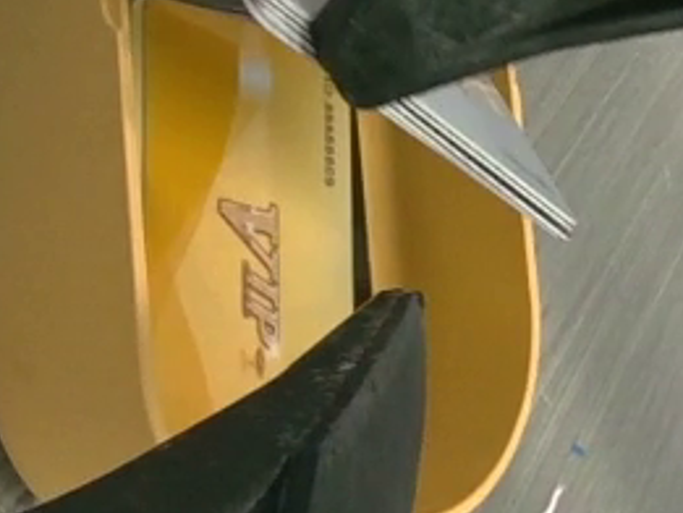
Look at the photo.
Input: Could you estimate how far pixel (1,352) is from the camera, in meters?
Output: Its depth is about 0.18 meters.
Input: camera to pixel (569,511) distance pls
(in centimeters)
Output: The depth is 32 centimeters.
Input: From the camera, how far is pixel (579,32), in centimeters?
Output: 15 centimeters or so.
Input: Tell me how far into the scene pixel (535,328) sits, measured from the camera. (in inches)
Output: That's 9 inches.
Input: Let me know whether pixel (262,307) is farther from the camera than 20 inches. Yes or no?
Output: no
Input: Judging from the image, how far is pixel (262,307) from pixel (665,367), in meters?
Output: It's about 0.20 meters.
